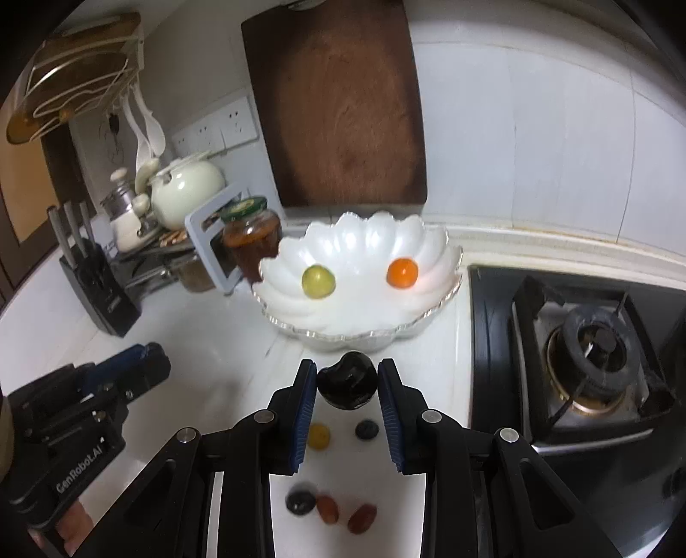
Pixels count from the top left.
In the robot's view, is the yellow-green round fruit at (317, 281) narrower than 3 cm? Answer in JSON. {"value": false}
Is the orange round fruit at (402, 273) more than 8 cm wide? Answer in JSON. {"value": false}
